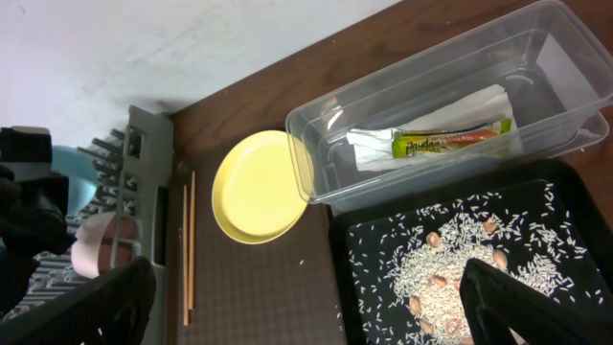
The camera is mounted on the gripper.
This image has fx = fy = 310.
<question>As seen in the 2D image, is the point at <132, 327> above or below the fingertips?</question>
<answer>In the 2D image, the point at <132, 327> is below the fingertips.</answer>
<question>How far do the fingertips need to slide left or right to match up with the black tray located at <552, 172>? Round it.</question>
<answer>That's 27 centimeters right.</answer>
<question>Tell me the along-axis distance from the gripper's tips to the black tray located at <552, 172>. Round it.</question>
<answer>24 centimeters forward.</answer>
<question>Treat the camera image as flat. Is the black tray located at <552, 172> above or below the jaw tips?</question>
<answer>The black tray located at <552, 172> appears above the jaw tips in the camera image.</answer>
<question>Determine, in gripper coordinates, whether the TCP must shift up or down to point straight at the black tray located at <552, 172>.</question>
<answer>Go down.</answer>
